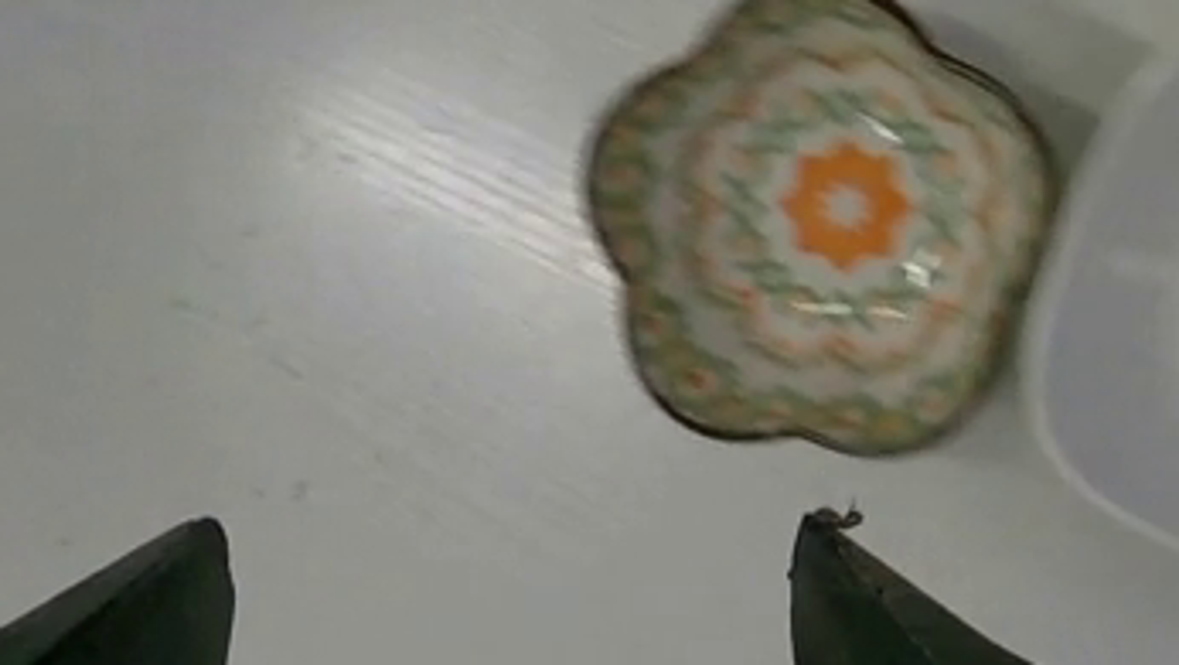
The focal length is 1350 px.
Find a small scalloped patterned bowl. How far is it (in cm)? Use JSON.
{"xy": [822, 199], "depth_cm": 30.8}
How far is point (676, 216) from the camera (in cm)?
31.2
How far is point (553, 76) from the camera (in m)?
0.34
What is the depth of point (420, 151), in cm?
36.0
